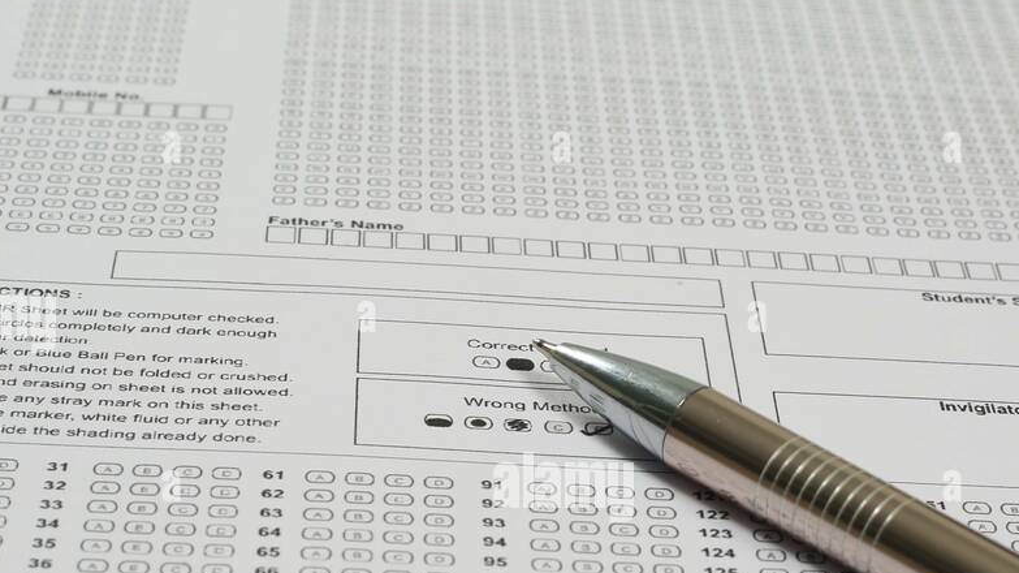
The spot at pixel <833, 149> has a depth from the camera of 344 millimetres.
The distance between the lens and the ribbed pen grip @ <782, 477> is 282 millimetres.
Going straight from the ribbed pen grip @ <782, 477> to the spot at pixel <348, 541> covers 52 millimetres.
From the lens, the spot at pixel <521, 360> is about 305 millimetres away.
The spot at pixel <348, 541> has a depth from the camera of 281 millimetres.
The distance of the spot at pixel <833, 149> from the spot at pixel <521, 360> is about 68 millimetres.
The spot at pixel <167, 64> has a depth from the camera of 345 millimetres.
